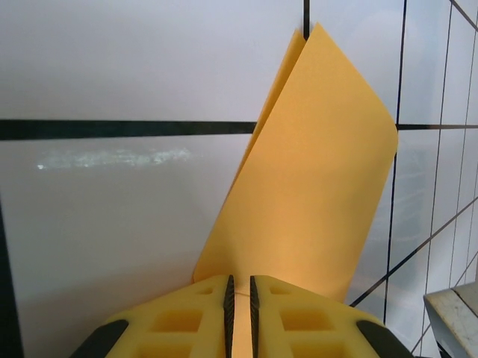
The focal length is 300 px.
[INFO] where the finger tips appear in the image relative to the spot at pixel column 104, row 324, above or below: Above.
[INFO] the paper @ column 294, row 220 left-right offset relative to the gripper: Right: 2.1 cm.
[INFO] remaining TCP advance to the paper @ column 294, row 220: 3.0 cm.
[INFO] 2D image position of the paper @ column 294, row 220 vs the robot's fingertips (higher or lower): Higher.
